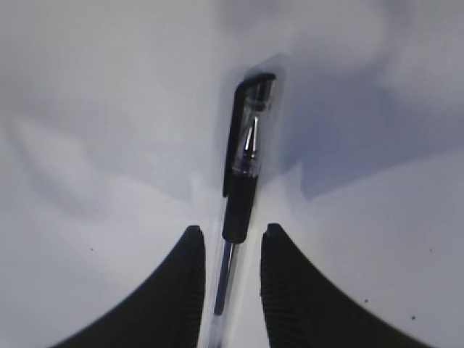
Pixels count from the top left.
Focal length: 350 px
> How much does the wrist need to advance for the fingertips to be even with the barrel at 230,230 (centimetres)?
Approx. 1.8 centimeters.
